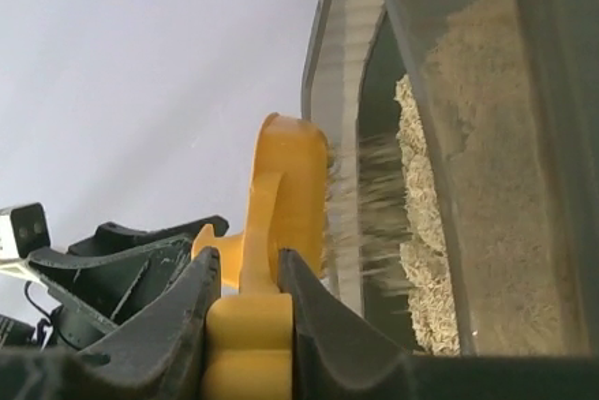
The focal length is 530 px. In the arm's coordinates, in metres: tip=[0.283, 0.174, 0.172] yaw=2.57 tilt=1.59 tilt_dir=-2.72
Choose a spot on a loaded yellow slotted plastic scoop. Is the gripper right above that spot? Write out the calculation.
Loaded yellow slotted plastic scoop: at (281, 184)
Spot straight below the gripper: (512, 267)
Gap right in the picture: about 0.004 m
Gap up in the picture: about 0.063 m
Picture right, in the arm's axes = (cos(yaw), sin(yaw)) = (cos(2.57), sin(2.57)) = (-0.841, 0.541)
Picture up, in the arm's axes = (-sin(yaw), cos(yaw)) = (-0.541, -0.841)
Move = gap right * picture right + gap up * picture up = 0.004 * (-0.841, 0.541) + 0.063 * (-0.541, -0.841) = (-0.037, -0.051) m
Target = tip + move = (0.283, 0.174) + (-0.037, -0.051) = (0.246, 0.123) m
Distance to move = sqrt((-0.037)^2 + (-0.051)^2) = 0.063 m
Lined up (within 0.02 m)? 0.063 >= 0.02, so no
